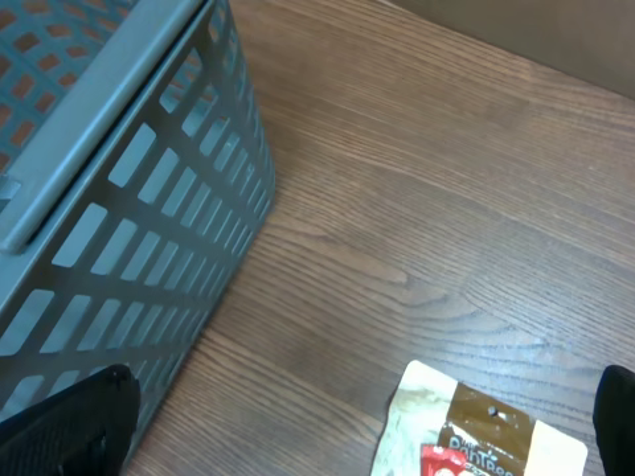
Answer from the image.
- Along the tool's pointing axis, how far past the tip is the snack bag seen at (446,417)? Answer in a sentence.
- In the gripper's forward direction, the gap from the tips to the snack bag seen at (446,417) measures 17.9 centimeters.
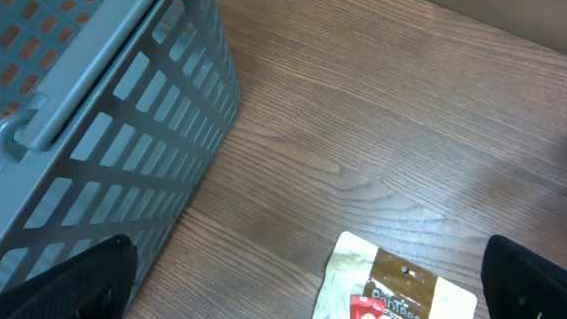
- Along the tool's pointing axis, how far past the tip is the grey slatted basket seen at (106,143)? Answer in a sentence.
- In the gripper's forward direction, the gap from the tips to the grey slatted basket measures 8.6 centimeters.
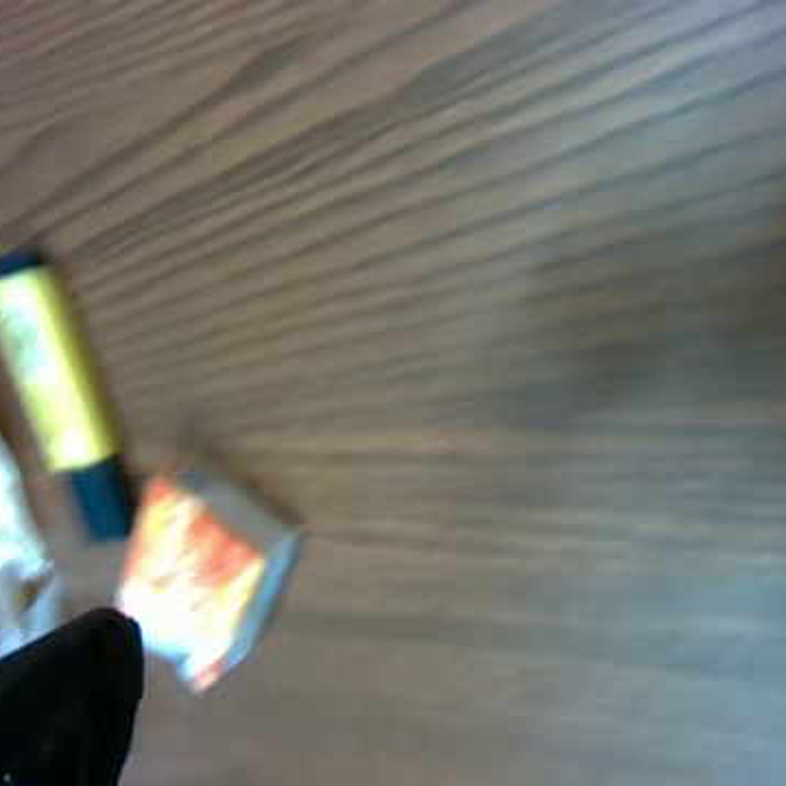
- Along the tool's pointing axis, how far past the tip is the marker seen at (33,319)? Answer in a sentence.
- In the gripper's forward direction, the gap from the tips to the marker measures 17.3 centimeters.
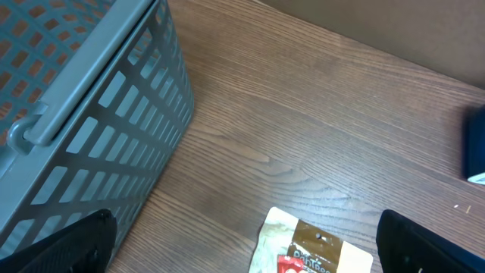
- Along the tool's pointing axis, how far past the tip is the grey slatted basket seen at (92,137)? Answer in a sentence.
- In the gripper's forward direction, the gap from the tips to the grey slatted basket measures 8.4 centimeters.
